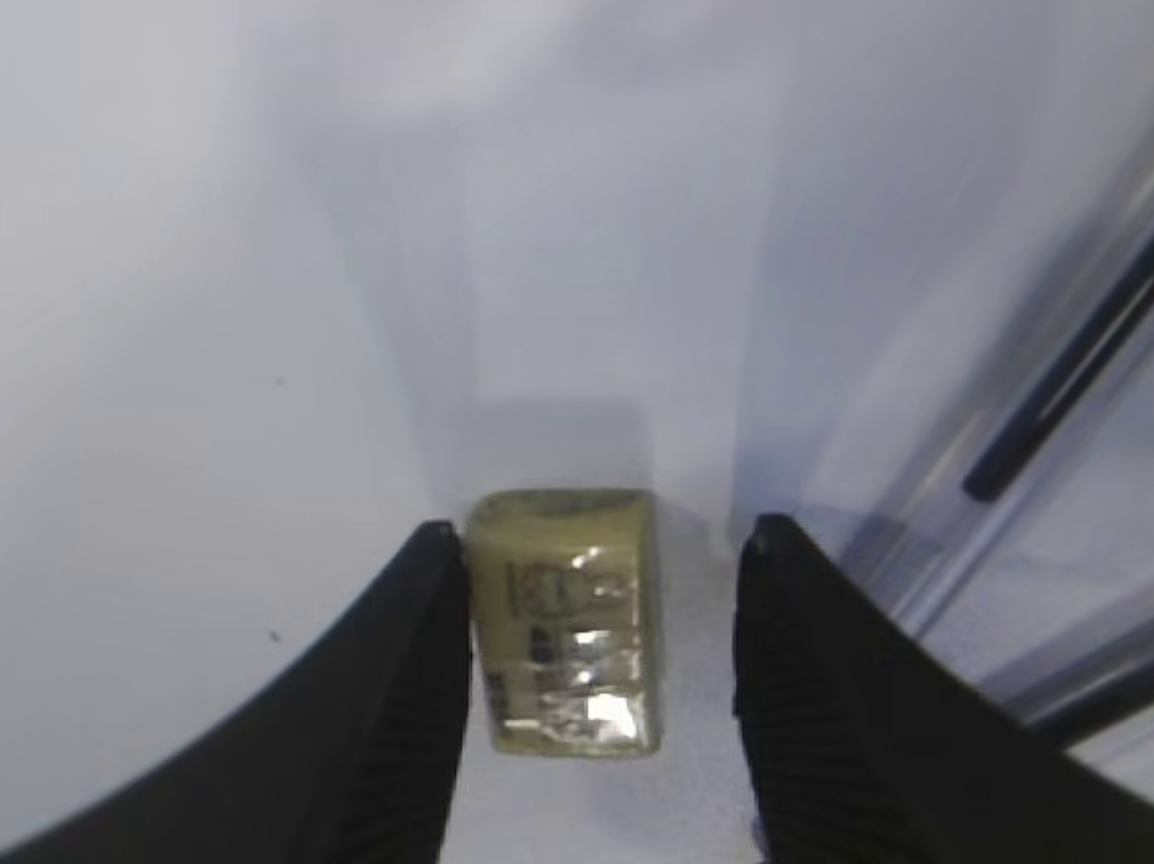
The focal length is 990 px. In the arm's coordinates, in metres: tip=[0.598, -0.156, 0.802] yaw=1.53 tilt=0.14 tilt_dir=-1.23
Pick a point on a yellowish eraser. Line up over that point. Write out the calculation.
Yellowish eraser: at (562, 625)
Going straight down, the gripper lands at: (595, 547)
Offset right in the image ≈ -0.003 m
Offset up in the image ≈ -0.007 m
Image right, in the arm's axes = (cos(yaw), sin(yaw)) = (cos(1.53), sin(1.53)) = (0.041, 0.999)
Image up, in the arm's axes = (-sin(yaw), cos(yaw)) = (-0.999, 0.041)
Move = offset right × image right + offset up × image up = -0.003 × (0.041, 0.999) + (-0.007) × (-0.999, 0.041) = (0.007, -0.003) m
Goal = tip + move = (0.598, -0.156) + (0.007, -0.003) = (0.605, -0.159) m
Length of the move = √(0.007² + (-0.003)²) = 0.008 m
Lined up before moving (within 0.02 m)? 0.008 < 0.02, so yes
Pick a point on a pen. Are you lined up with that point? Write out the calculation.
Pen: at (1098, 349)
Going straight down, the gripper lands at: (595, 547)
Offset right in the image ≈ 0.055 m
Offset up in the image ≈ 0.026 m
Image right, in the arm's axes = (cos(yaw), sin(yaw)) = (cos(1.53), sin(1.53)) = (0.041, 0.999)
Image up, in the arm's axes = (-sin(yaw), cos(yaw)) = (-0.999, 0.041)
Move = offset right × image right + offset up × image up = 0.055 × (0.041, 0.999) + 0.026 × (-0.999, 0.041) = (-0.024, 0.056) m
Goal = tip + move = (0.598, -0.156) + (-0.024, 0.056) = (0.574, -0.100) m
Length of the move = √((-0.024)² + 0.056²) = 0.061 m
Lined up (within 0.02 m)? 0.061 ≥ 0.02, so no
